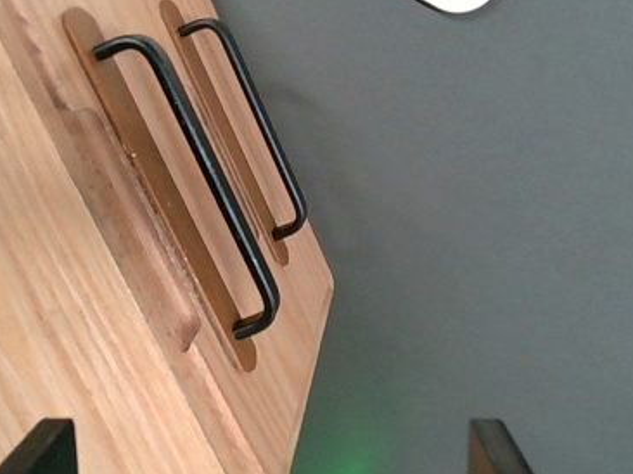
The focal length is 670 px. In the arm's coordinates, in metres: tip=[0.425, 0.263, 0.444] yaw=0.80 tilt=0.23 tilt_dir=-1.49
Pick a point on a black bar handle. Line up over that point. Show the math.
Black bar handle: at (144, 45)
Where the gripper would land: (376, 110)
Gap right in the picture ~ -0.095 m
Gap up in the picture ~ 0.076 m
Picture right, in the arm's axes = (cos(yaw), sin(yaw)) = (cos(0.80), sin(0.80)) = (0.697, 0.717)
Picture up, in the arm's axes = (-sin(yaw), cos(yaw)) = (-0.717, 0.697)
Move = gap right * picture right + gap up * picture up = -0.095 * (0.697, 0.717) + 0.076 * (-0.717, 0.697) = (-0.121, -0.015) m
Target = tip + move = (0.425, 0.263) + (-0.121, -0.015) = (0.304, 0.248) m
Distance to move = sqrt((-0.121)**2 + (-0.015)**2) = 0.122 m
Lined up before the move (within 0.02 m)? 0.122 >= 0.02, so no
